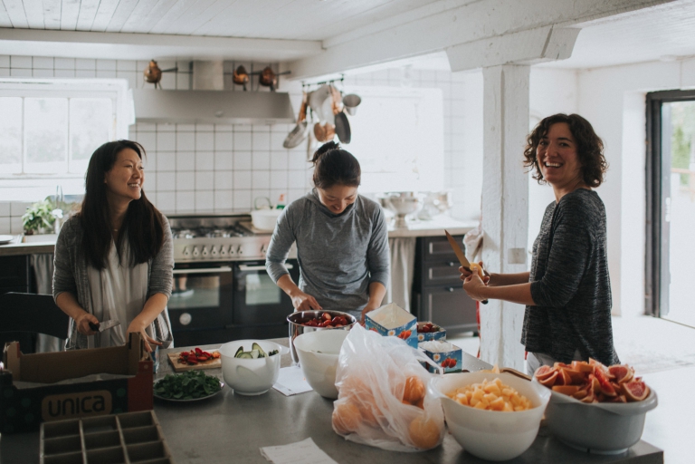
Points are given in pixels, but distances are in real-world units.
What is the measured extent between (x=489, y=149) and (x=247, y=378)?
5.84 ft

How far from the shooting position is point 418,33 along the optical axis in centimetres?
332

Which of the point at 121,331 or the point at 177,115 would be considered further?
the point at 177,115

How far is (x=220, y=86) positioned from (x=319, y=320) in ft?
10.2

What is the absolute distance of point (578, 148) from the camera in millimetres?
2031

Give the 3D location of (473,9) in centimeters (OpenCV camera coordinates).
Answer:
(57, -100, 292)

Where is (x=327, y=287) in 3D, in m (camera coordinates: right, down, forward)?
(-0.08, 0.22, 2.59)

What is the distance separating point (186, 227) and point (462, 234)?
6.76 ft

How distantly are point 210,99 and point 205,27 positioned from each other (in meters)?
0.78

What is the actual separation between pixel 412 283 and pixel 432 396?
3.37m

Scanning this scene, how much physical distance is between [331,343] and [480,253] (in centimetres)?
153

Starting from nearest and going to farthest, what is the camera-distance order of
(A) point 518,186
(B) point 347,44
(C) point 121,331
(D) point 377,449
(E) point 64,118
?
(D) point 377,449 < (C) point 121,331 < (A) point 518,186 < (B) point 347,44 < (E) point 64,118

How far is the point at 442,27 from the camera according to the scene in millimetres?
3141

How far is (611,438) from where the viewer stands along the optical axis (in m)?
1.44

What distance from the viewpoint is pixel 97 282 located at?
2252 mm

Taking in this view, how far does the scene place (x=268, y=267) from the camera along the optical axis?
8.82 feet

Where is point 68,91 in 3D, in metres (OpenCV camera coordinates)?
(-2.05, -1.03, 4.77)

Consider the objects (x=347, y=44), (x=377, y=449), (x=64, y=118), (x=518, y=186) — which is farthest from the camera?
(x=64, y=118)

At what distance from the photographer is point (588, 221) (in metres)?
1.90

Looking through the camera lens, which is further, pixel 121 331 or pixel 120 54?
pixel 120 54

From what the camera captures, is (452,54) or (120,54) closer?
(452,54)

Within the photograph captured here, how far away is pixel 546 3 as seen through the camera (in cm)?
251

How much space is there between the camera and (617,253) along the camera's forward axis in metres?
5.50
